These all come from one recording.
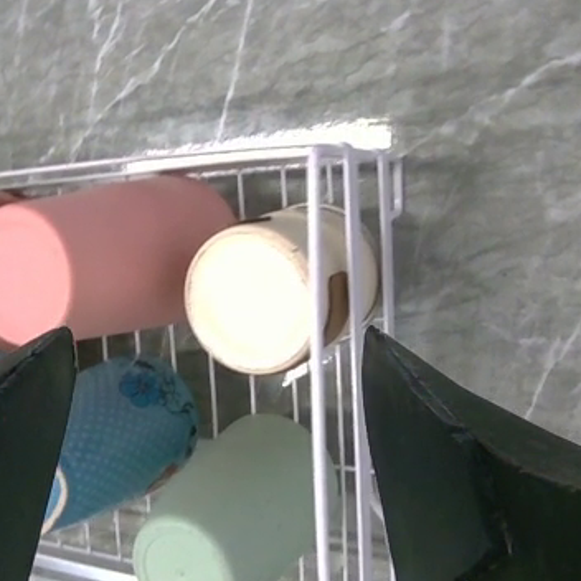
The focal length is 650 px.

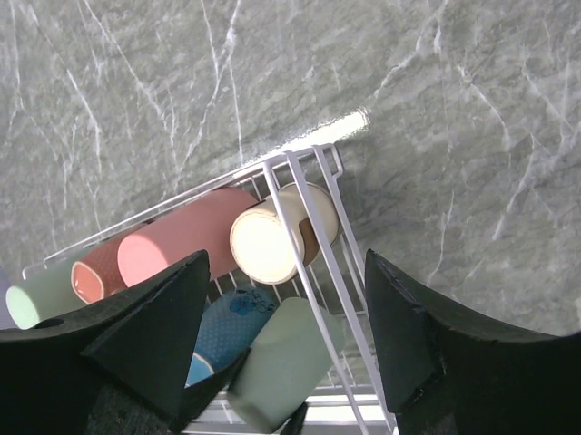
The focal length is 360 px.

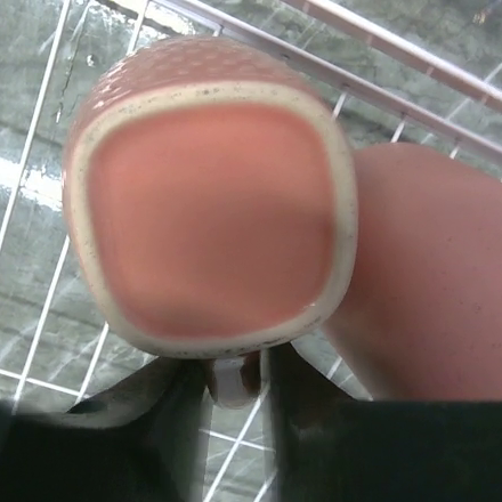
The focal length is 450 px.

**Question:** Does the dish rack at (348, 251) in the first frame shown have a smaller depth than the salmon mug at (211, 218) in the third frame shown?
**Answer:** No

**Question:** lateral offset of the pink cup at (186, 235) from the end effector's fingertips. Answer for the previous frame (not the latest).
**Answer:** Left: 3.4 in

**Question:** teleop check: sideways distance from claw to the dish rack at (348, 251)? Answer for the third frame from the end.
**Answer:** Right: 2.0 in

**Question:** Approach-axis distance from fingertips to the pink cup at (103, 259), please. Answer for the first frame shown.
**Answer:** Approx. 3.7 in

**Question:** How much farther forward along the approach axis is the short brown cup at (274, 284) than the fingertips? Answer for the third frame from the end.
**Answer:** Approx. 3.3 in

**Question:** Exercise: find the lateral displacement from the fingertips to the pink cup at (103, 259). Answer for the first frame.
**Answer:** Left: 2.0 in

